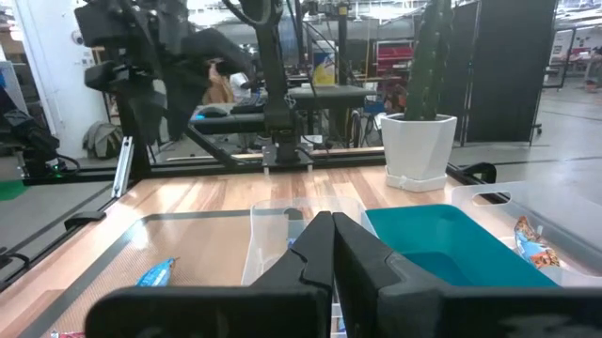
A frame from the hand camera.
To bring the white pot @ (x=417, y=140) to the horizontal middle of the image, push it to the left.
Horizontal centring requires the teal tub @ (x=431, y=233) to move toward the left.
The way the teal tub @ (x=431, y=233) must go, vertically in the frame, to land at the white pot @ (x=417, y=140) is up.
